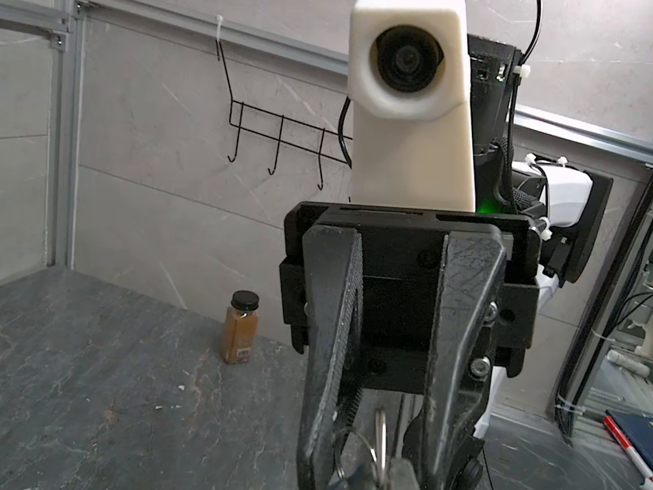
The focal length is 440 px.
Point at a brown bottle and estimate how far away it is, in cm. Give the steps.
Pixel: (239, 318)
Edges: (235, 362), (246, 291)
Apparent size = √((246 - 235)² + (362 - 291)²) = 72 px
Actual size ≈ 11.5 cm
Distance from the camera = focal length × actual size / apparent size = 440 × 11.5 / 72 = 70.3 cm
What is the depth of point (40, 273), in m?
0.80
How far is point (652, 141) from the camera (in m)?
0.68
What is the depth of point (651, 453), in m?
0.76
